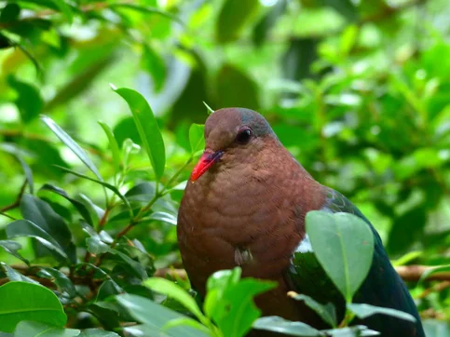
How far does the camera sit from the bird located at [272, 235]?

63.9 cm

